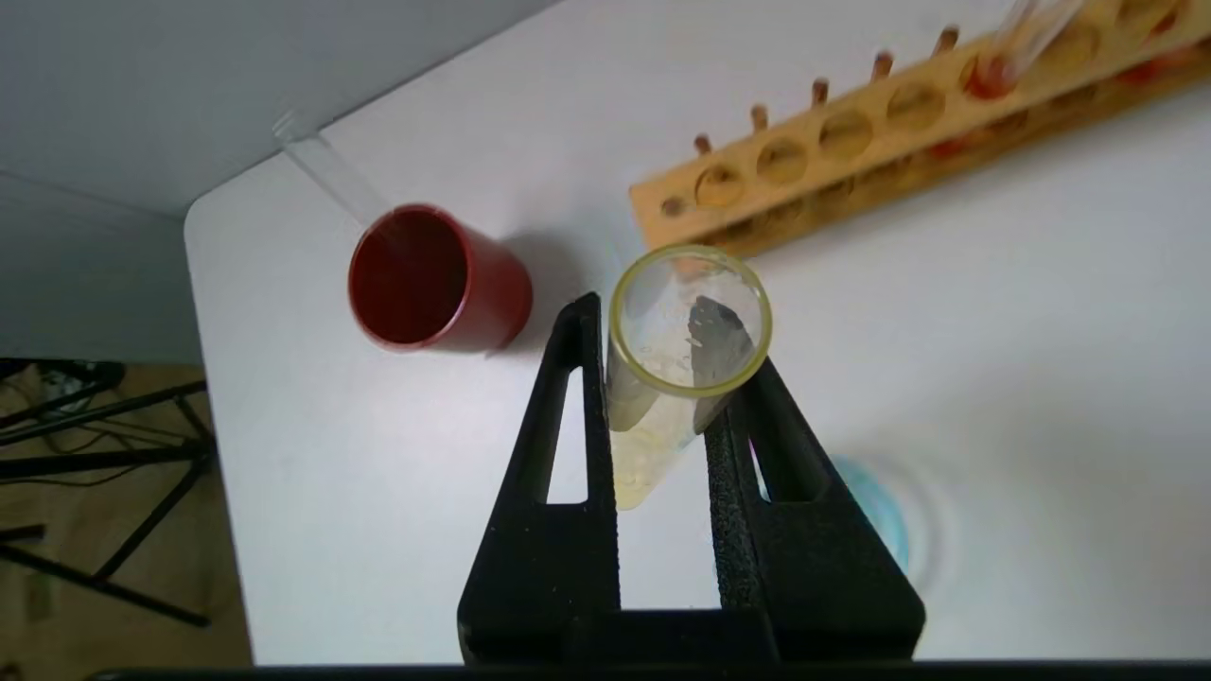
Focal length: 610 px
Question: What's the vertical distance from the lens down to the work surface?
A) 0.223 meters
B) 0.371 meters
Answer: B) 0.371 meters

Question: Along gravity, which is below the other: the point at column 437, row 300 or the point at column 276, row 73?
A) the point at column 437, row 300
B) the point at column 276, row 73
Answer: A) the point at column 437, row 300

